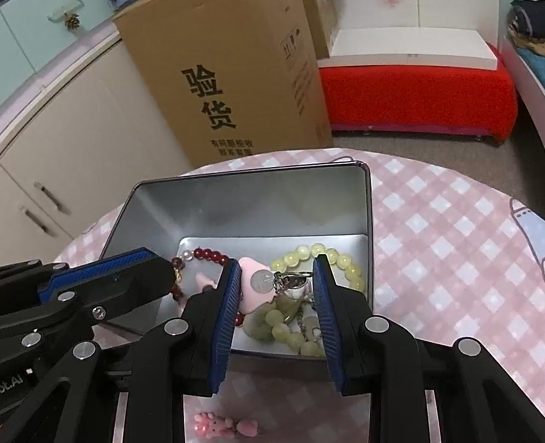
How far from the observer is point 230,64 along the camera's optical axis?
27.53 inches

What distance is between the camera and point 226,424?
0.485 ft

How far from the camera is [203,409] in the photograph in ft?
0.514

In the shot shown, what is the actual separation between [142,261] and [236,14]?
2.136 ft

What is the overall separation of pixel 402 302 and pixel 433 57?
1060 millimetres

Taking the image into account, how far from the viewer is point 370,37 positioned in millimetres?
1035

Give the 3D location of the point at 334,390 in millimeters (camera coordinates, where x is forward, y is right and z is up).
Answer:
(146, 33, -92)

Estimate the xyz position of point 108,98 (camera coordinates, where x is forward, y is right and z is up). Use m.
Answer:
(0.740, -0.472, 0.343)

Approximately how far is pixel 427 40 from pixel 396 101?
0.987 feet

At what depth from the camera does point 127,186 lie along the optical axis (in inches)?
34.21

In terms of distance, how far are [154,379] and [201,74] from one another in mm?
830

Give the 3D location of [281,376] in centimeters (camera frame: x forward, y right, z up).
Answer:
(15.6, 0.5, -8.6)

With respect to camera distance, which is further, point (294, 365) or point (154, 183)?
point (154, 183)

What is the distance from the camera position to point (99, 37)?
0.742 meters

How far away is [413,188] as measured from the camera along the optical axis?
20.5cm

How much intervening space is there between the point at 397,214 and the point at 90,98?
2.705ft

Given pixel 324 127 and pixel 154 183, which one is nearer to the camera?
pixel 154 183

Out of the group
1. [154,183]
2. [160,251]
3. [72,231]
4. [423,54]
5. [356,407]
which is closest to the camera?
[356,407]

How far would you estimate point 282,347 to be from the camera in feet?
0.543

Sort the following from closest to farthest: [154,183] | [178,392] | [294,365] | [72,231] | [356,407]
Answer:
1. [178,392]
2. [294,365]
3. [356,407]
4. [154,183]
5. [72,231]

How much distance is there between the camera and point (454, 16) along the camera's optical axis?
922 millimetres

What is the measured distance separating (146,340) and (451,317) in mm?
156

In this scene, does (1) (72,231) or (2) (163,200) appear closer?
(2) (163,200)
